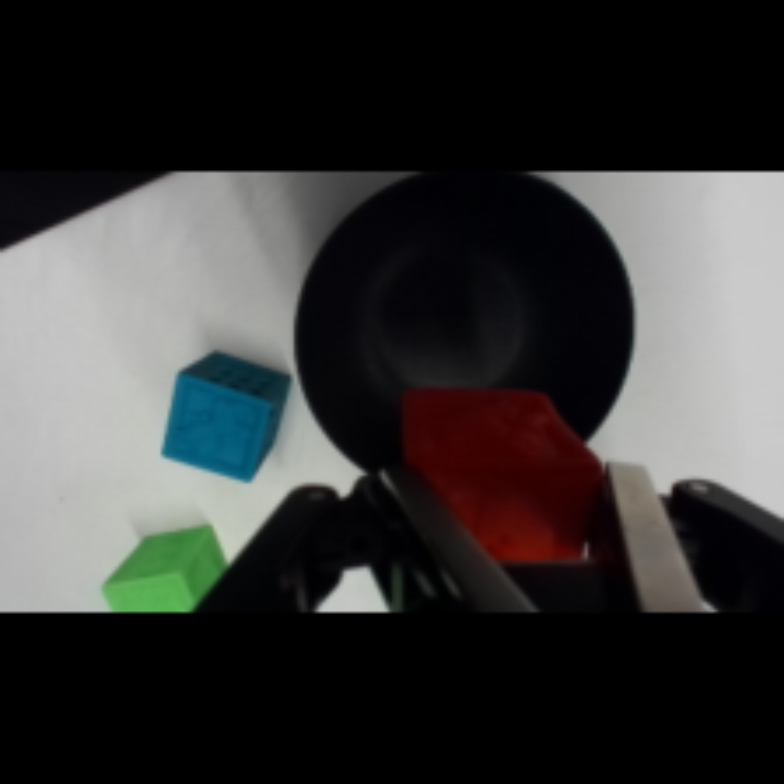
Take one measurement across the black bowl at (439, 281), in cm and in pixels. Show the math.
True span ~ 17.4 cm
Edges: (298, 338), (627, 289)
Span in the image = sqrt((627 - 298)**2 + (338 - 289)**2) = 333 px
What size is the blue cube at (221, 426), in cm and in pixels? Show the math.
True span ~ 7.3 cm
Edges: (208, 471), (241, 360)
Span in the image = sqrt((241 - 208)**2 + (471 - 360)**2) = 116 px
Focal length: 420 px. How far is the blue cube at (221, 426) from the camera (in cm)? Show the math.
Depth = focal length * true span / span in the image = 420 * 7.3 / 116 = 26.4 cm
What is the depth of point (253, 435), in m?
0.249
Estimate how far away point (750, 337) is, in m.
0.273
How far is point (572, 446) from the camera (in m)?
0.119
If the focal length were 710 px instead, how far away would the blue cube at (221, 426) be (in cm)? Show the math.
Depth = focal length * true span / span in the image = 710 * 7.3 / 116 = 44.7 cm
